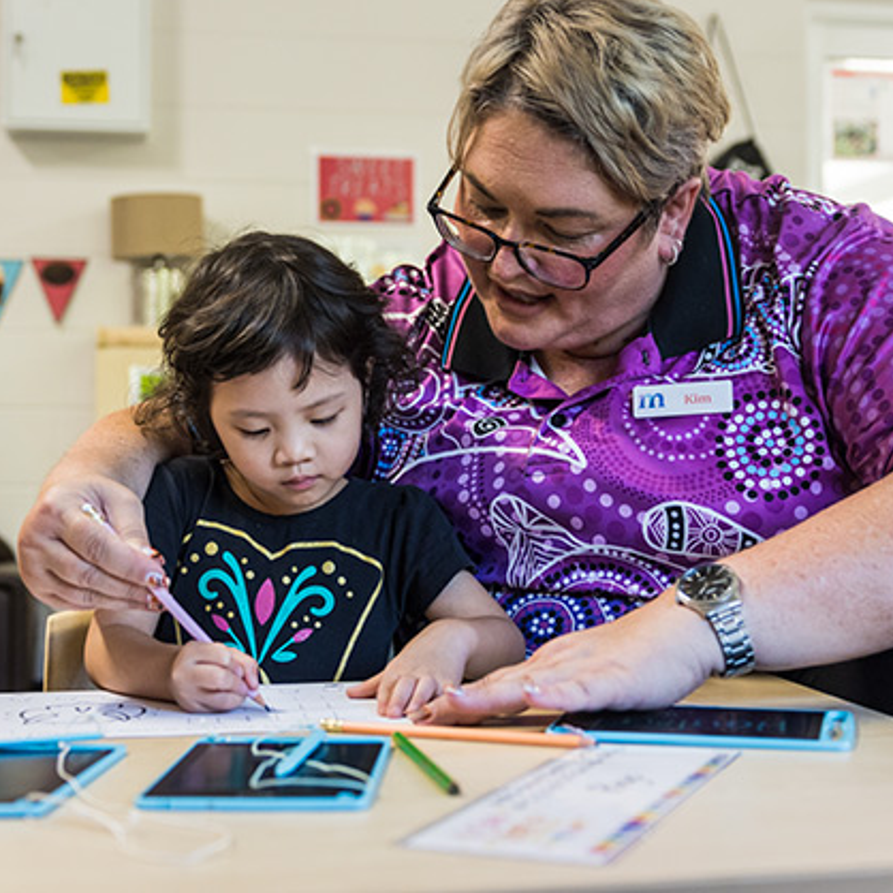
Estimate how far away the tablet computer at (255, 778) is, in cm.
82.7
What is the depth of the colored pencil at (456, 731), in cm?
99.1
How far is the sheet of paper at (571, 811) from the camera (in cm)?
78.7
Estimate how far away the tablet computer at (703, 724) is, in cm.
100.1
